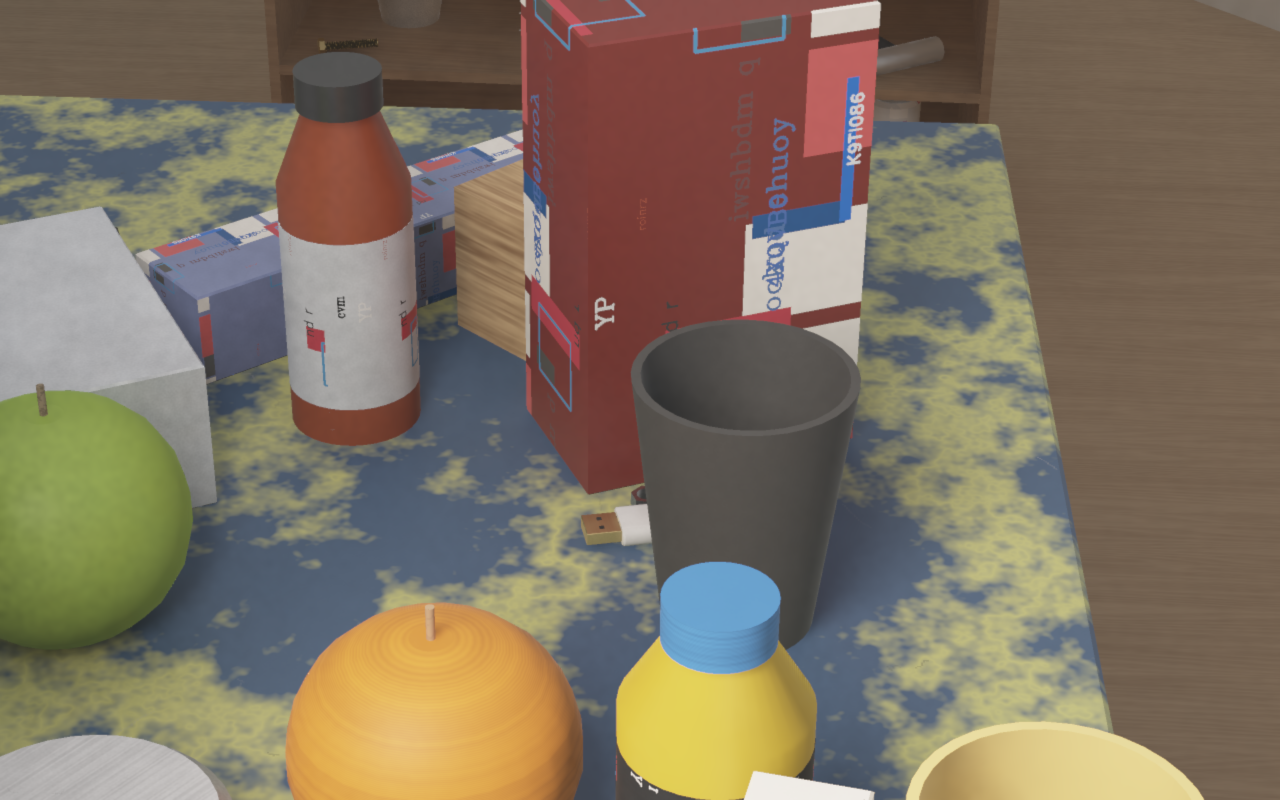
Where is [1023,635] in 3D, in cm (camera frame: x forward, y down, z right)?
(78.3, 7.5, 12.3)

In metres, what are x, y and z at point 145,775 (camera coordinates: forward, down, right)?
(0.665, 0.102, -0.134)

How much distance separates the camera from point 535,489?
2.798 feet

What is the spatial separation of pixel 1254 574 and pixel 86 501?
63.09 inches

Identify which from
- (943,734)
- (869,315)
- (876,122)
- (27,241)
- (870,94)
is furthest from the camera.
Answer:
(876,122)

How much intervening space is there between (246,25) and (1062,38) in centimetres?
107.1

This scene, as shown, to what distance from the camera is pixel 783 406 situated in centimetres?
78.0

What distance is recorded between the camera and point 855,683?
0.760 meters

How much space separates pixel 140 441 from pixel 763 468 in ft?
0.629

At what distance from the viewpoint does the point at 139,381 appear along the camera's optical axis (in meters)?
0.806

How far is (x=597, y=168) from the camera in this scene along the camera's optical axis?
786 mm

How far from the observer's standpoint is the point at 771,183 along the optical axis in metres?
0.815

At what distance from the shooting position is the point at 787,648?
77.5cm

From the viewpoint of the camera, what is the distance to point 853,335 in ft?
2.821

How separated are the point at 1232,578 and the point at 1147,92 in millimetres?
1061

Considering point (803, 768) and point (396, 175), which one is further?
point (396, 175)

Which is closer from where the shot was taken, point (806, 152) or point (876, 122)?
point (806, 152)
